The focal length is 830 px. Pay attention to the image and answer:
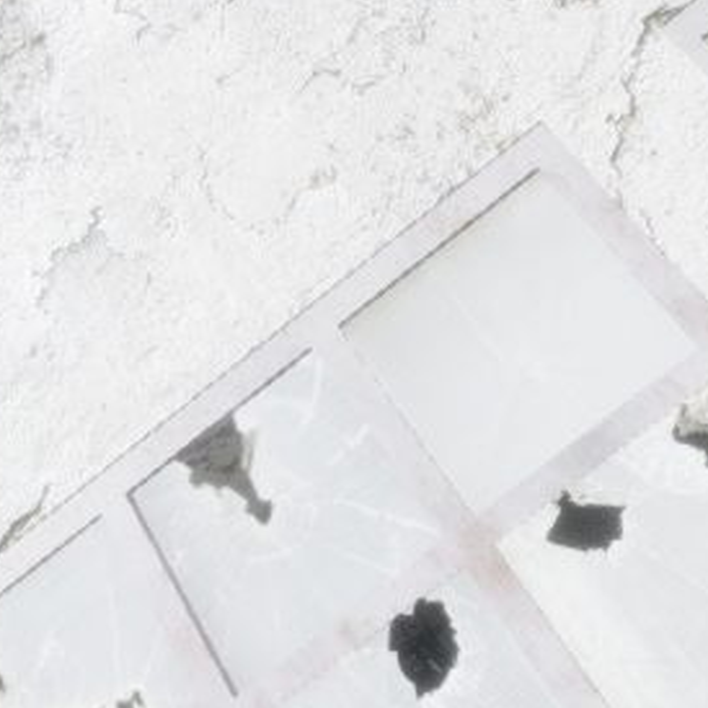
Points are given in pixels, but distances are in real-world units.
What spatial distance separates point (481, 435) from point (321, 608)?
6.59 meters

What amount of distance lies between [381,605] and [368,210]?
1.75 m

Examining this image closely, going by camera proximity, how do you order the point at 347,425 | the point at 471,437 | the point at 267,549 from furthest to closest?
the point at 471,437, the point at 267,549, the point at 347,425

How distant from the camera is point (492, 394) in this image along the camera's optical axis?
16697 mm

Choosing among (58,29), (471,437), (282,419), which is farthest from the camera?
(471,437)

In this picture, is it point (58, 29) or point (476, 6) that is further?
point (58, 29)

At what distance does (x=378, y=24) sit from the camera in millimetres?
3989

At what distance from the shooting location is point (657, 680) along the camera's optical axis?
409 inches

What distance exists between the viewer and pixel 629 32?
3.59 m

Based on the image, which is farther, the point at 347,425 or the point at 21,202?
the point at 347,425

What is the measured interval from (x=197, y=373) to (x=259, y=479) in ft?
27.6

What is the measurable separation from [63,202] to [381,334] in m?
6.12

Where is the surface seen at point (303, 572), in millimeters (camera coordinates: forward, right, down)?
(20586, -1210, 5244)

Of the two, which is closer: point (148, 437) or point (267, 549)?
point (148, 437)

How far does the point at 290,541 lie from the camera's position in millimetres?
16829

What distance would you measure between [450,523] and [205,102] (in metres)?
2.44

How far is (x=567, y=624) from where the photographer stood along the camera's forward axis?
20.3 metres

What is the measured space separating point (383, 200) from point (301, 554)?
1562 centimetres

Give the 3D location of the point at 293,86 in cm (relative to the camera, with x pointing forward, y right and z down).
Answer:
(407, -30, -135)

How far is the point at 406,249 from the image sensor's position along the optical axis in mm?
3771

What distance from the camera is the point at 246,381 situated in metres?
3.90

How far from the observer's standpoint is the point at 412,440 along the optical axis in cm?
361

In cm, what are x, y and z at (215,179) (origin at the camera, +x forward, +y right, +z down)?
(412, -69, -89)
